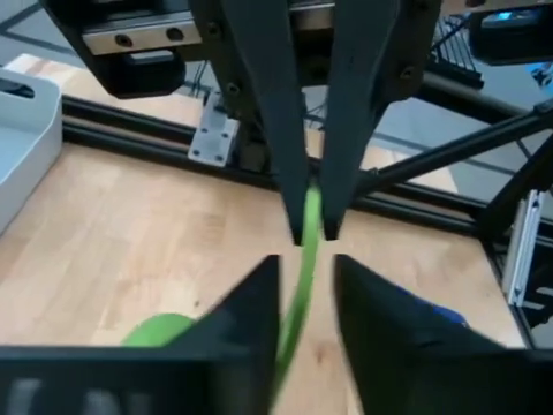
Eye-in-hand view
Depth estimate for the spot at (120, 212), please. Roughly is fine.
It's about 41 centimeters away.
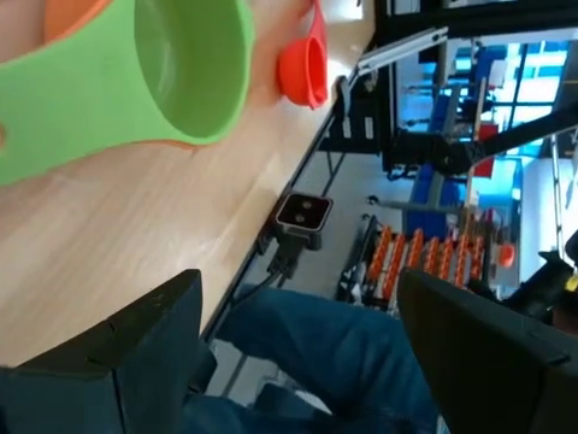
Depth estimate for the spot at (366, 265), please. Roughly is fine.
It's about 343 centimeters away.
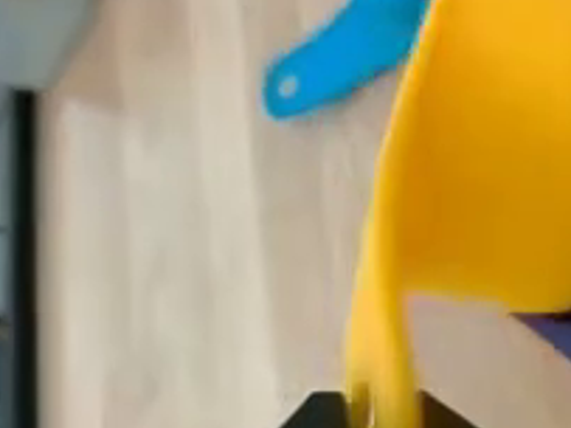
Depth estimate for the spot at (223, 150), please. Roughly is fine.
It's about 44 centimeters away.
